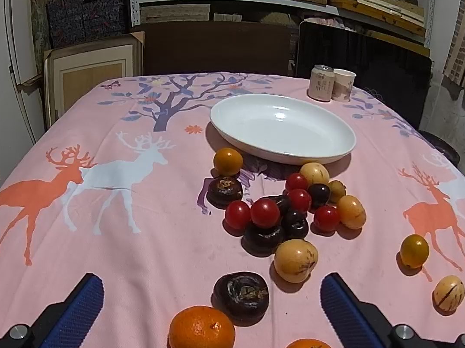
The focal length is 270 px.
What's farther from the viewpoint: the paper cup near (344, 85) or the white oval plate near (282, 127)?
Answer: paper cup
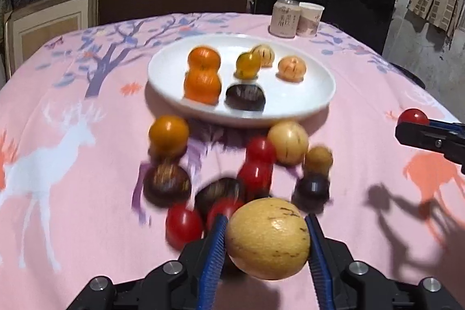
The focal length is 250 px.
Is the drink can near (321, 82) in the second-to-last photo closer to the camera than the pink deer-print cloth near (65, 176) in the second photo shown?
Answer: Nope.
